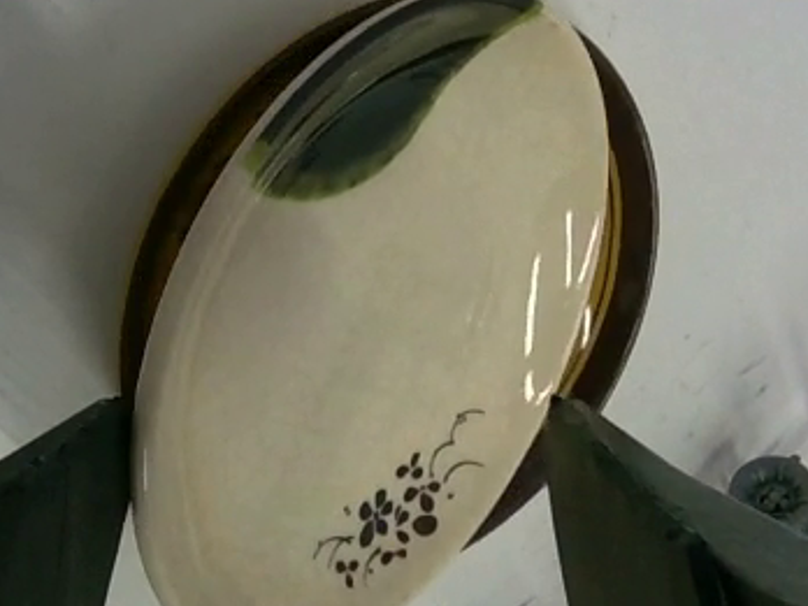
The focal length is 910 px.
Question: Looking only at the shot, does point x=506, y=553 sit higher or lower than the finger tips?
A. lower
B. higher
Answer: A.

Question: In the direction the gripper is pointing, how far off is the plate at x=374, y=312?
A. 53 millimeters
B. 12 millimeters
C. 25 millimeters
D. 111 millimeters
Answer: A.

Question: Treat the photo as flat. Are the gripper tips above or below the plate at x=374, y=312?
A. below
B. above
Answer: A.

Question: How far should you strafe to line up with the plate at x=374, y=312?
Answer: 7 millimeters to the right

